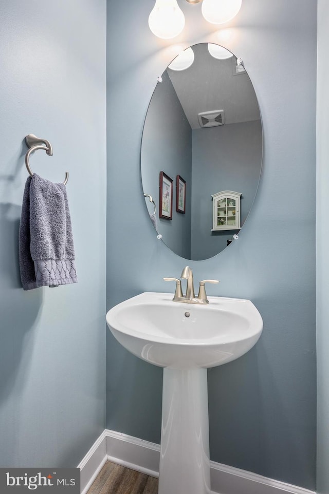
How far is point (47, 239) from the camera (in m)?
0.834
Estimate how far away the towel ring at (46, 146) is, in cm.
86.2
